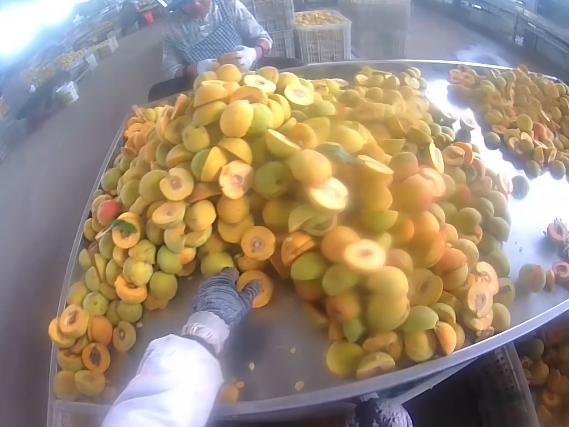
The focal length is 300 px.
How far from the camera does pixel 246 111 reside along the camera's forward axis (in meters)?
0.465

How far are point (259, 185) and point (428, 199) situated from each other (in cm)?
29.7

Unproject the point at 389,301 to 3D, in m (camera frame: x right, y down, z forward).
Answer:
(0.152, 0.125, 0.400)

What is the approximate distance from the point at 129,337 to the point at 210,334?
28.6cm

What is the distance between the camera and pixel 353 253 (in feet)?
1.412

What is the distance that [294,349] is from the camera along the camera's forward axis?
0.464m

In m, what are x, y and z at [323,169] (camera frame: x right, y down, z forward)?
(0.059, -0.067, 0.443)

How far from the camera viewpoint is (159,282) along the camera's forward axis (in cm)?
53.6

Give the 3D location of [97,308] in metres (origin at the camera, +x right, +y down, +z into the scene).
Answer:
(-0.382, 0.182, 0.498)

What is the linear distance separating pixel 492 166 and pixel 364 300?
2.130 feet

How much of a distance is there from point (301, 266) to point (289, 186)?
132 mm

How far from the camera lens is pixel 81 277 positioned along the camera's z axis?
1.890 feet

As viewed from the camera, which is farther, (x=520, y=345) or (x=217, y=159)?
(x=520, y=345)

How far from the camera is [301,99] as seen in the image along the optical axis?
1.830 feet

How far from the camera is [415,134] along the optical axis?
2.063ft

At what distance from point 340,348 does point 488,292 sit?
0.907 ft

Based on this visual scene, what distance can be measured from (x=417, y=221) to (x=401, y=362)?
9.26 inches

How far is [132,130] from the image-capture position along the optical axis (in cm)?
85.7

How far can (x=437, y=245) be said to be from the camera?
0.430m
